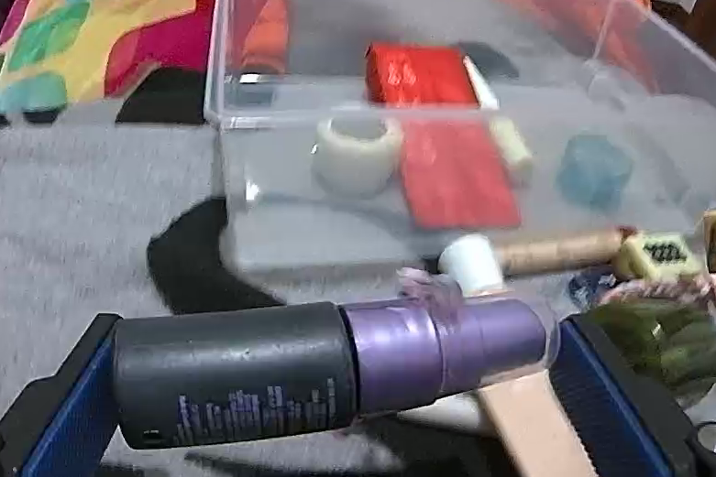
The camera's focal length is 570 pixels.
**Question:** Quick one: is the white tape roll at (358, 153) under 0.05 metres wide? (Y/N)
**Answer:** Y

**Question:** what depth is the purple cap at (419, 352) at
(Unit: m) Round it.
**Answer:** 0.10 metres

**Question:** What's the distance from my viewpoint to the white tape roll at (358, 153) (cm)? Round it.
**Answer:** 19 centimetres

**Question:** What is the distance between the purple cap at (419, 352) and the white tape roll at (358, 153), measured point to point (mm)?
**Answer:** 97 millimetres

